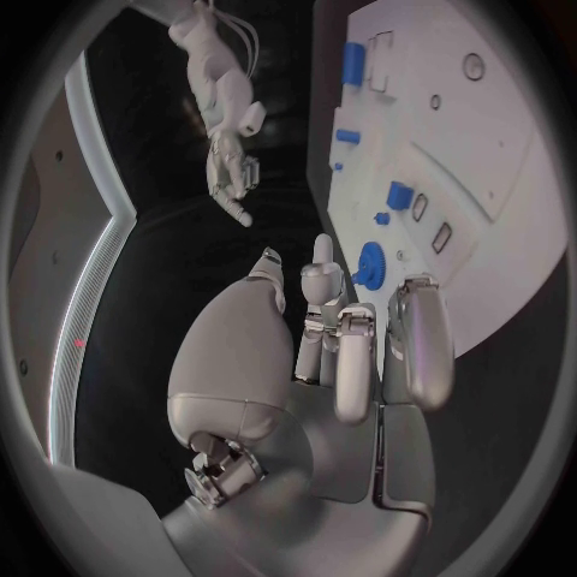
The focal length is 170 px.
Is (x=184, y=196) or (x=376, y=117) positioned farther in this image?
(x=184, y=196)

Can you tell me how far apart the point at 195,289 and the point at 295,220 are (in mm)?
580

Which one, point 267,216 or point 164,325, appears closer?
point 164,325

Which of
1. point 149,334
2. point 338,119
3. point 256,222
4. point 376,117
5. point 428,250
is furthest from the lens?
point 256,222

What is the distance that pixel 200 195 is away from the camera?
39.97 inches

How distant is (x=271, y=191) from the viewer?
957mm

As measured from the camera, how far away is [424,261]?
13.5 centimetres

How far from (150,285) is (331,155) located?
975 mm

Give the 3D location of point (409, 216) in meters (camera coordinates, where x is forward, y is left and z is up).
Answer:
(0.143, -0.127, 0.062)

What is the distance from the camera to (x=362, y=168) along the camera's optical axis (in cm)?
22.2

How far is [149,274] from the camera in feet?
2.42

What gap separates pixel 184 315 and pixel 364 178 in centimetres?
75.4

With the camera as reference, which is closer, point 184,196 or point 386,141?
point 386,141

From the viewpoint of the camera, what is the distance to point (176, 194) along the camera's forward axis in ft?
3.17

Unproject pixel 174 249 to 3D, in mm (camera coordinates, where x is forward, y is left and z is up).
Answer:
(823, 696, 187)

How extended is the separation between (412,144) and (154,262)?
3.818ft

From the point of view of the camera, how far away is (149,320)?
611 mm

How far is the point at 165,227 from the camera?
90.1 centimetres

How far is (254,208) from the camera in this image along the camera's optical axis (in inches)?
35.88

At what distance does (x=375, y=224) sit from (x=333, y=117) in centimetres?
25.5

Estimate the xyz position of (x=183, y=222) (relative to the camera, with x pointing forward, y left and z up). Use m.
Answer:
(0.924, 0.725, 0.352)

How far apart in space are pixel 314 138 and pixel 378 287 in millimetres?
473

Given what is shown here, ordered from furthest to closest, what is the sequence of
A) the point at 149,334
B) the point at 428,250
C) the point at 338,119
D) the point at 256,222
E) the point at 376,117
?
the point at 256,222 → the point at 149,334 → the point at 338,119 → the point at 376,117 → the point at 428,250
